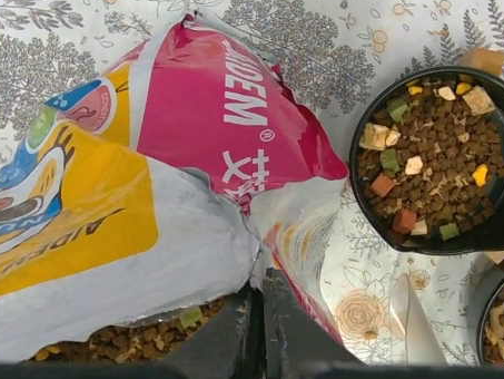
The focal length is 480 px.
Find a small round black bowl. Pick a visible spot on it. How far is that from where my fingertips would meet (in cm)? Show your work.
Where the fingertips would meet: at (263, 281), depth ≈ 14.9 cm
Small round black bowl: at (495, 235), depth ≈ 32.9 cm
Ahead = object depth − fingertip depth = 32.9 − 14.9 = 18.0 cm
Right of the fingertips ≈ 15.8 cm
Down from the fingertips ≈ -0.9 cm
Total distance = √(ahead² + right² + down²) = √(18.0² + 15.8² + (-0.9)²) = 24.0 cm
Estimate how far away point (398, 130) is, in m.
0.341
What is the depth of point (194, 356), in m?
0.082
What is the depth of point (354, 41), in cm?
37.3
